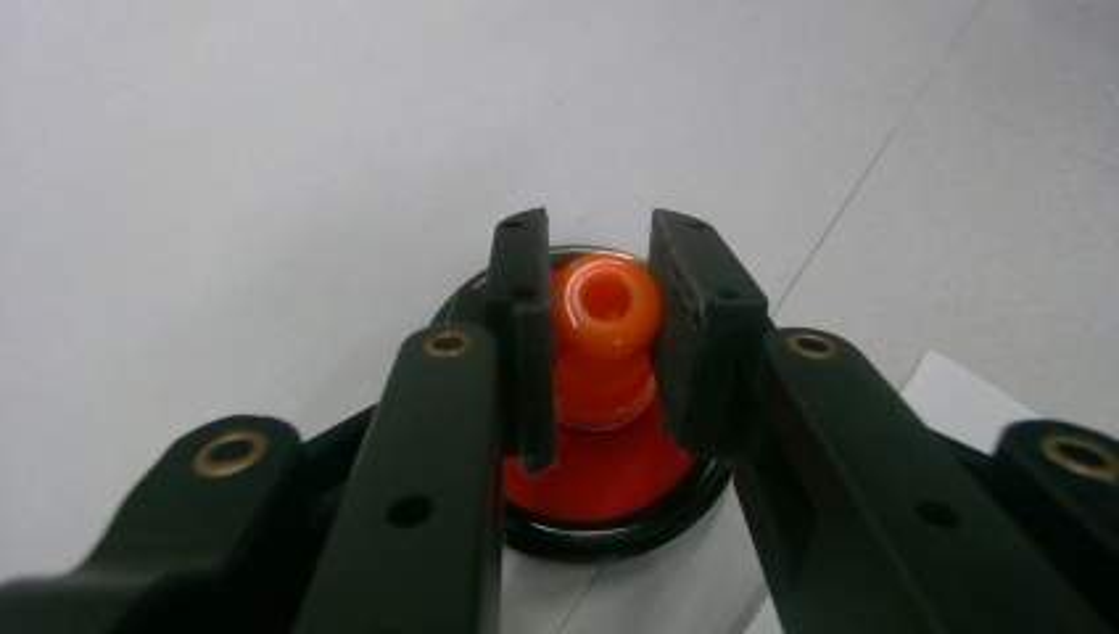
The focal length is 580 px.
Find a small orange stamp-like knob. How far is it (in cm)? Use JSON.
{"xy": [608, 294], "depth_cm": 9.7}
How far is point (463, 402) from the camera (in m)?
0.063
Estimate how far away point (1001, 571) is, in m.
0.043
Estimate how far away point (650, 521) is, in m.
0.103
